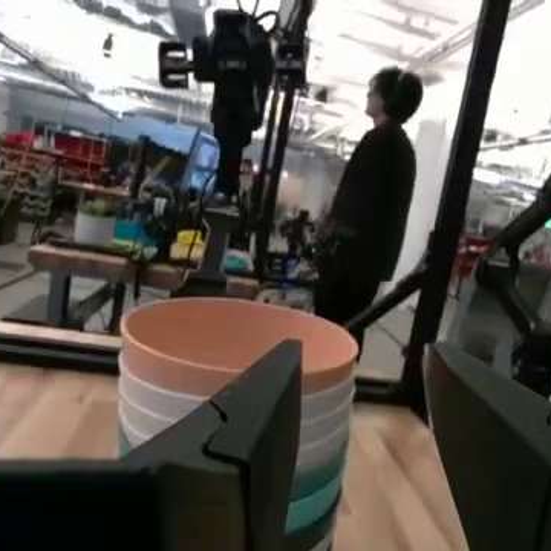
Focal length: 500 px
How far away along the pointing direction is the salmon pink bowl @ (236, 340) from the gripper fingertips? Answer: Roughly 24.4 cm.
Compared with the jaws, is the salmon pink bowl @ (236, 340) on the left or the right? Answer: Hmm, left.
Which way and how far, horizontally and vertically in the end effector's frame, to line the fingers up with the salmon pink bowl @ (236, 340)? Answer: You'd move 8.1 cm to the left and 11.8 cm down.
